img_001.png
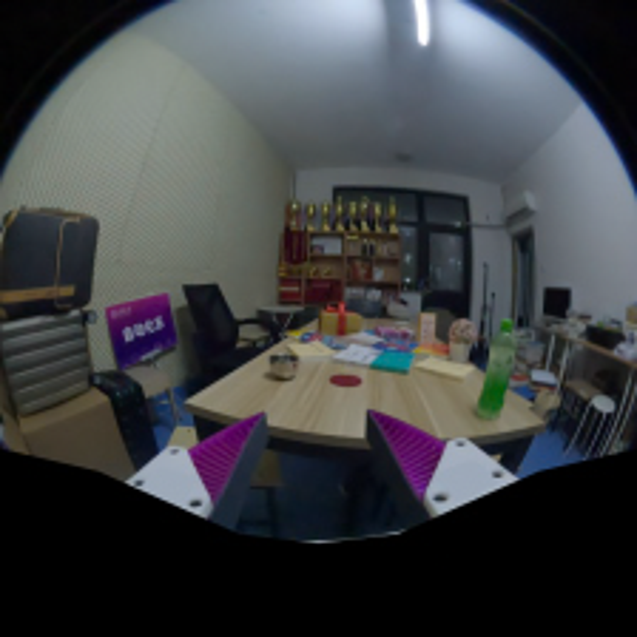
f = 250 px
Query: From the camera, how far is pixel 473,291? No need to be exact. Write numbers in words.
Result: three hundred forty-eight centimetres
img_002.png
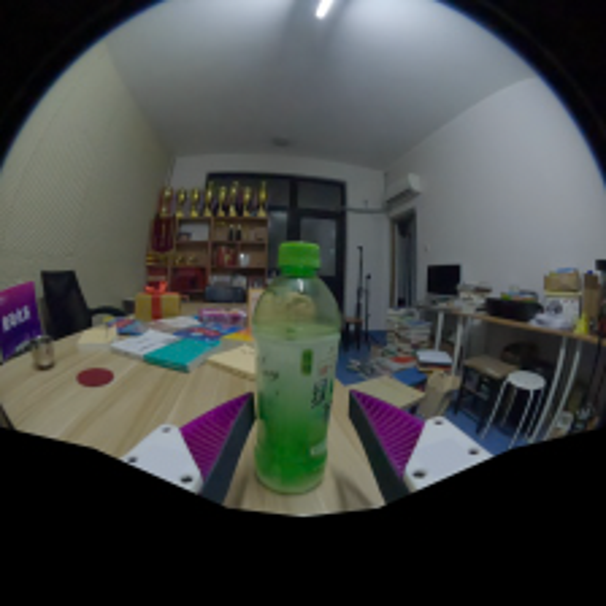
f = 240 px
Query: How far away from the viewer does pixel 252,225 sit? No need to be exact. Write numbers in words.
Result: three hundred twenty-seven centimetres
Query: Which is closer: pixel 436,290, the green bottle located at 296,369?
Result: the green bottle located at 296,369
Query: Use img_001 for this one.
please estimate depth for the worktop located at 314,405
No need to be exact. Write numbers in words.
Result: fifty-two centimetres
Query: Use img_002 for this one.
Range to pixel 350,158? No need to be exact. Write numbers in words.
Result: three hundred forty-one centimetres
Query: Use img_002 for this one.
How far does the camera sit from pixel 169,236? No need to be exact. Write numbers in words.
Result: two hundred ninety-three centimetres
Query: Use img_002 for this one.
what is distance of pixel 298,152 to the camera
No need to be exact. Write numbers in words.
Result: three hundred thirty centimetres
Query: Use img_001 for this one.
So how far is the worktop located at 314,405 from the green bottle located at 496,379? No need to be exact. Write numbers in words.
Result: forty centimetres
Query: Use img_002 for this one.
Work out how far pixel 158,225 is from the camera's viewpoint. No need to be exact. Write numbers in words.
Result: two hundred eighty-six centimetres
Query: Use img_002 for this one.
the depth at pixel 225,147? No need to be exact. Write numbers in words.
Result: two hundred ninety-seven centimetres
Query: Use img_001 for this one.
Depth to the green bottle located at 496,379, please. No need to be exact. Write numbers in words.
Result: forty centimetres
